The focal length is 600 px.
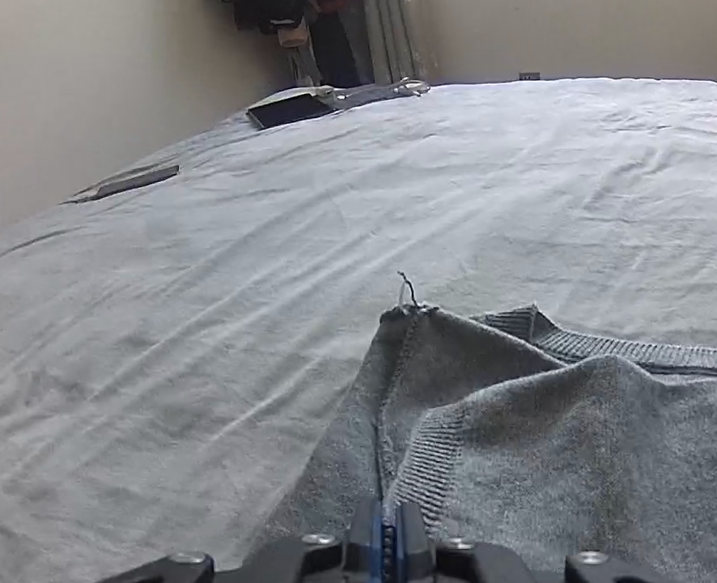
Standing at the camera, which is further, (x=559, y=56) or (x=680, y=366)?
(x=559, y=56)

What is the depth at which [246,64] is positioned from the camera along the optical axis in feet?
7.639

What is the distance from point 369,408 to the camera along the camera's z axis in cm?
26.3

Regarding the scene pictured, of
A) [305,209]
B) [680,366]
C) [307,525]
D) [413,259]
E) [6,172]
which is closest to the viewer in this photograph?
[307,525]

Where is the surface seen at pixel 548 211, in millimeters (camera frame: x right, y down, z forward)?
(156, -69, 480)

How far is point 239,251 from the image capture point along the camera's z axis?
53.7 cm

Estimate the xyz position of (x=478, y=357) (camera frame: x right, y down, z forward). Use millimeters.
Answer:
(56, 30, 275)

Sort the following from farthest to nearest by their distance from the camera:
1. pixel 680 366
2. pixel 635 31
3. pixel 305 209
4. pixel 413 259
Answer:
pixel 635 31, pixel 305 209, pixel 413 259, pixel 680 366

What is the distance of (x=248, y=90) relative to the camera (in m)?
2.352

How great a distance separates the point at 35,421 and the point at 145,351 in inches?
3.58

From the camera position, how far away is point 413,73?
7.542 feet

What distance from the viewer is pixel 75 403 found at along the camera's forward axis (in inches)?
13.67

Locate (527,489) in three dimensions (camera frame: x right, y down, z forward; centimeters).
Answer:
(5.6, 6.5, 18.6)

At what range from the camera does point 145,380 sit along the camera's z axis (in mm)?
356

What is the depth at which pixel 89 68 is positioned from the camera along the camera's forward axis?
1710 mm

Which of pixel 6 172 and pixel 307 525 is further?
pixel 6 172

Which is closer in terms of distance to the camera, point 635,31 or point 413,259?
point 413,259

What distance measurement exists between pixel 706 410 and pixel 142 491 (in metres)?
0.251

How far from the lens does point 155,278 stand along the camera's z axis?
0.521 m

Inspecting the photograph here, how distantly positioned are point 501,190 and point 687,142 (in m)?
0.279

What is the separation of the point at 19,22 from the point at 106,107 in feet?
1.410

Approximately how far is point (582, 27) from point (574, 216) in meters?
1.936

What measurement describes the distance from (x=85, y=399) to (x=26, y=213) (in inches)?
58.22
